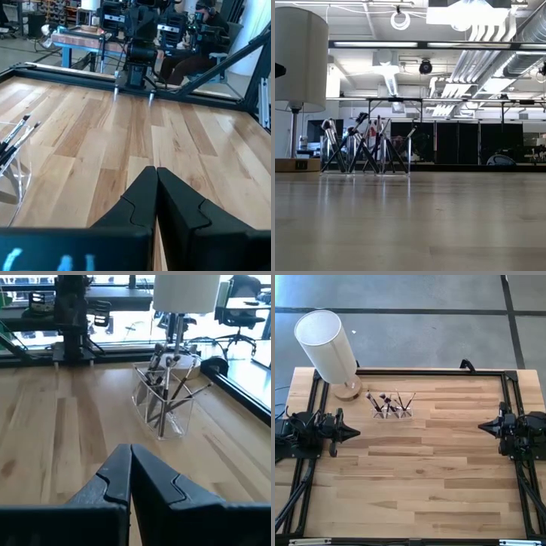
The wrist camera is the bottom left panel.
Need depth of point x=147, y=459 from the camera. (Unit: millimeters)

89 millimeters

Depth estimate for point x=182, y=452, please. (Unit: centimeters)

41.3 centimeters

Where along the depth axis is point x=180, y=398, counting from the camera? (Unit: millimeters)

445 millimeters

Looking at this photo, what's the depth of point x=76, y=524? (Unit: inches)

1.3 inches

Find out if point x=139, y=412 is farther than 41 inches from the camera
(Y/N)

N

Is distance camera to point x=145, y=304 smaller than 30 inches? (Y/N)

N

